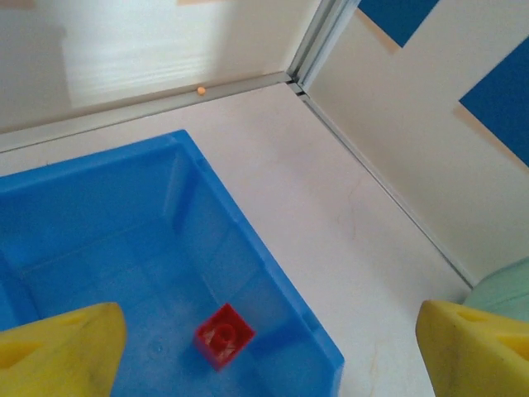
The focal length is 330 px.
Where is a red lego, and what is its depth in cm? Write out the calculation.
Location: (224, 335)
Opposite edges: (203, 353), (243, 318)
Size in the image = √((243 − 203)² + (353 − 318)²) = 53 px
Actual size ≈ 4.4 cm
Distance from the camera = focal length × actual size / size in the image = 330 × 4.4 / 53 = 27.4 cm
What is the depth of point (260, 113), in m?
0.475
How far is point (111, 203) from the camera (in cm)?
25.7
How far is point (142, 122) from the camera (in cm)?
38.9
